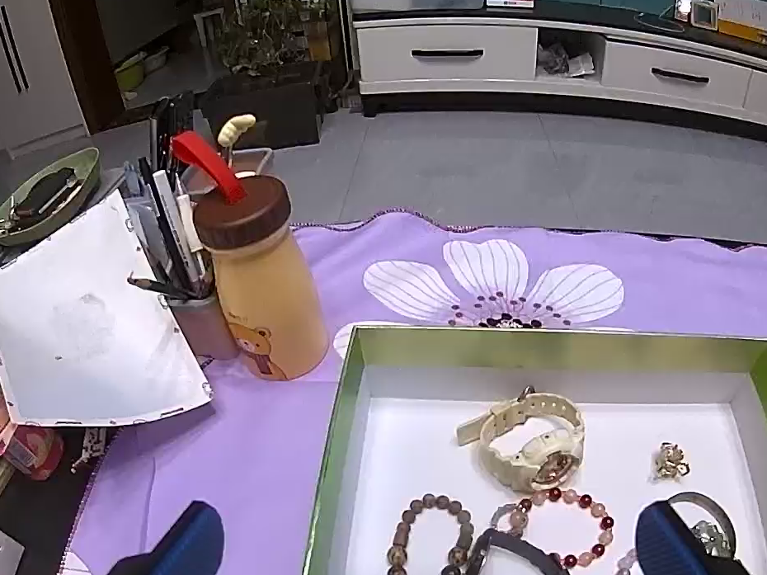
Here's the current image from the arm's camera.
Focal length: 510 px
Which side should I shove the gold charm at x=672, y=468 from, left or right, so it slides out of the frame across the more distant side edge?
Right.
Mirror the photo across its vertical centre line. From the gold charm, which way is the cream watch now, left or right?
Right.
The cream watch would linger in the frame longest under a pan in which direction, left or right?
Right.
